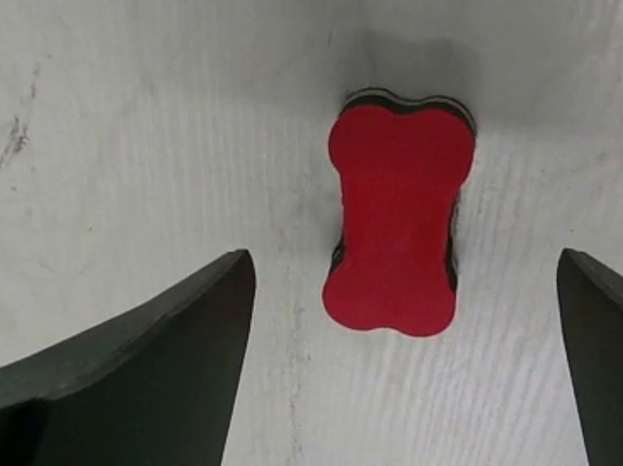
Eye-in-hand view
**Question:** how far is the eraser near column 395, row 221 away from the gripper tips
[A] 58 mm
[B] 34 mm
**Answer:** [B]

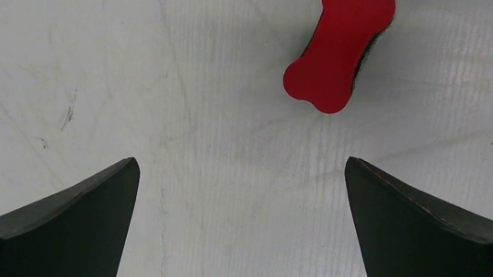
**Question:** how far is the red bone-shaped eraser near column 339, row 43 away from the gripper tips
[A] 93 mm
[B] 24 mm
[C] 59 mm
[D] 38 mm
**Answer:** [A]

